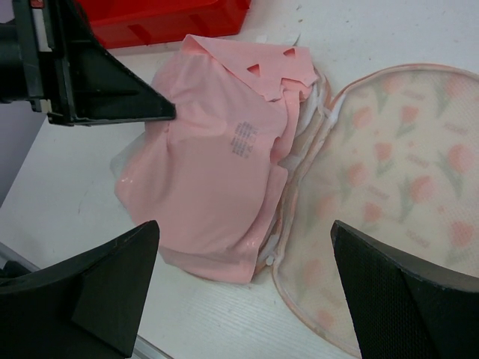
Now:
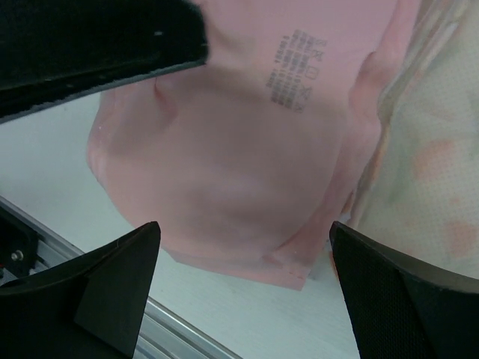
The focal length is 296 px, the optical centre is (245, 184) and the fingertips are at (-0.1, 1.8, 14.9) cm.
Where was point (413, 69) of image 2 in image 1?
[307, 161]
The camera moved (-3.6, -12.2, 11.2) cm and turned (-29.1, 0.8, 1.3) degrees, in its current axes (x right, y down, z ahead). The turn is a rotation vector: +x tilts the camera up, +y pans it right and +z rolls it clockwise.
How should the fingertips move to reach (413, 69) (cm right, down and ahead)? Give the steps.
Match in image 1: (307, 161)
Lens distortion: small
With the camera's turn undone = (307, 161) rotated by (29.1, -0.8, -1.3) degrees = (312, -14)
Shift in x = 312 - 413 = -101 px
Pixels from centre = 312 - 245 = 67 px
Depth = (focal length · move right - pixels from centre · move ahead) / shift = (296 · (-3.6) - 67 · 11.2) / (-101) = (-1065.6 - 750.4) / (-101) = -1816 / (-101) = 18.0 cm
Right of the camera ≈ 10.4 cm
Down from the camera ≈ -7.1 cm
From the fingertips = (right, down, depth) - fingertips = (10.4, -7.1, 18.0) - (-0.1, 1.8, 14.9) = (10.5, -8.9, 3.1) cm
Between the fingers? no
